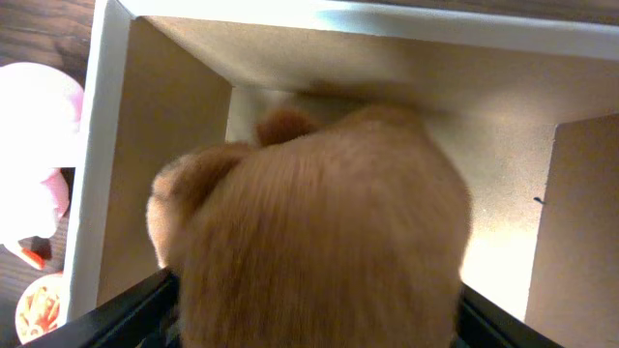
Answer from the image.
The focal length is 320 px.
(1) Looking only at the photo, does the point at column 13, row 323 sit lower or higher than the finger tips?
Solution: Lower.
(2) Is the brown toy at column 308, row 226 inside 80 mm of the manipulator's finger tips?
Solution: Yes.
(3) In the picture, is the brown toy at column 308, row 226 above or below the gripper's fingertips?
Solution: Above.
